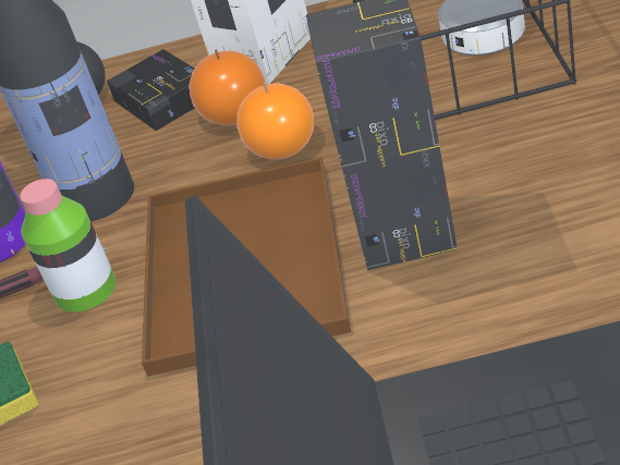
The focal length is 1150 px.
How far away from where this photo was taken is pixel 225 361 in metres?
0.62

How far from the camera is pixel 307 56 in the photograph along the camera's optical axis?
3.970 ft

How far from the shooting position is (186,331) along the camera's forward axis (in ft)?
3.05

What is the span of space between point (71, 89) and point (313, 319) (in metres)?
0.34

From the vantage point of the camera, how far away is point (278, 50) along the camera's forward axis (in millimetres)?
1186

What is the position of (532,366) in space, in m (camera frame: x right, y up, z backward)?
(0.158, -0.096, -0.814)

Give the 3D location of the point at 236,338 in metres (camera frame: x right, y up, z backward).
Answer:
(-0.041, -0.059, -0.649)

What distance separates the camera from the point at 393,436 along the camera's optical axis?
2.605ft

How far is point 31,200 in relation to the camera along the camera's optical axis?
3.027 ft

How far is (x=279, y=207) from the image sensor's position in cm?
102.5

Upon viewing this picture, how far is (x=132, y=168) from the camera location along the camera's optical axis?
3.687 ft

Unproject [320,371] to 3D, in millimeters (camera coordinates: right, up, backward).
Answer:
(7, -90, -743)

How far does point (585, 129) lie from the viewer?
40.20 inches
